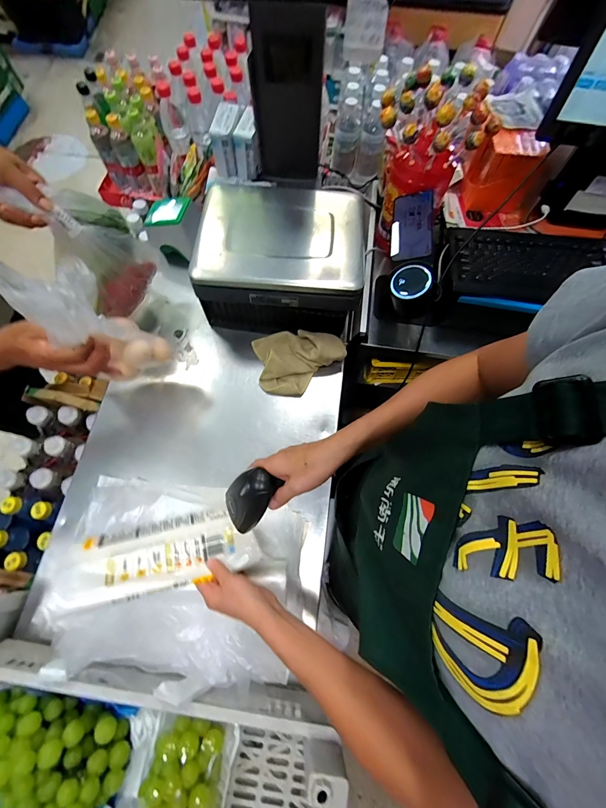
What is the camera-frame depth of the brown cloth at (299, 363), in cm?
70.5
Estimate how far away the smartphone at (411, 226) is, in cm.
62.3
